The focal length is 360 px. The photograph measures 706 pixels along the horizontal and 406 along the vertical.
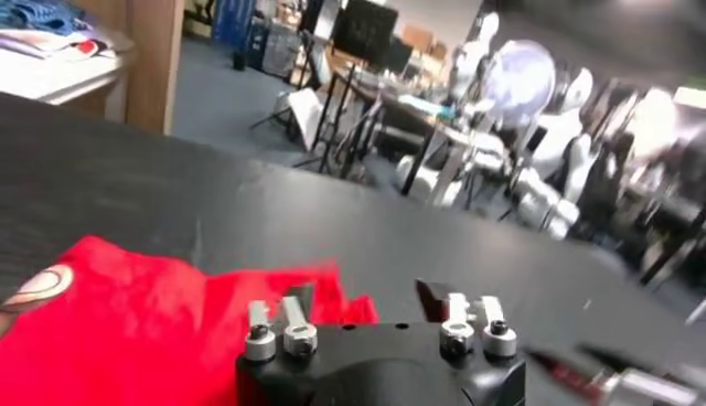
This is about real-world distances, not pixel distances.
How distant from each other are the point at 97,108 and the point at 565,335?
3.977 ft

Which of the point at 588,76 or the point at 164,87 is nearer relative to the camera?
the point at 164,87

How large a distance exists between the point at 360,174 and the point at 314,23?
1210 mm

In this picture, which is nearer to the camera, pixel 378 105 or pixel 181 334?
pixel 181 334

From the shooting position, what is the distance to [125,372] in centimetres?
22.9

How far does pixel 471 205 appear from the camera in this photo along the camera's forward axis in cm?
335.6

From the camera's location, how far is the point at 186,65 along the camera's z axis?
14.580 feet

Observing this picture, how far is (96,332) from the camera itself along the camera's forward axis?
0.243m

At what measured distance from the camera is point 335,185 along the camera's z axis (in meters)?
0.632

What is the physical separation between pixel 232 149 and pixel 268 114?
4.090ft

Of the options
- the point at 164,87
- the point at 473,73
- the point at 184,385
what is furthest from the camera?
the point at 473,73

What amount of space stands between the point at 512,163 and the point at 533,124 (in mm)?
437

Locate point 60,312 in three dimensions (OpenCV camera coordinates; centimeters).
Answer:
(-20.0, 7.4, 24.5)

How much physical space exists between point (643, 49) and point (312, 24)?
5.204 m

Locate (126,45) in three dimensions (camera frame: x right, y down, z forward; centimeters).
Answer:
(-60.7, -42.2, 95.7)

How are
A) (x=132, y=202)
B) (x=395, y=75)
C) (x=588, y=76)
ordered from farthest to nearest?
(x=395, y=75)
(x=588, y=76)
(x=132, y=202)

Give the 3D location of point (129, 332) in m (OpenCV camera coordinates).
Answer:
(-0.157, 0.090, 0.251)

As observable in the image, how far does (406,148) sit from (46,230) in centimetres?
383.8

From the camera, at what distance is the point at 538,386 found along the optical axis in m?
0.365

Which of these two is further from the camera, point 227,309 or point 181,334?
point 227,309

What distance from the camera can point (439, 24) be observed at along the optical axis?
6.259 meters

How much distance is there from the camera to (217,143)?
8.938 ft

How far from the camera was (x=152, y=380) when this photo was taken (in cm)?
23.2
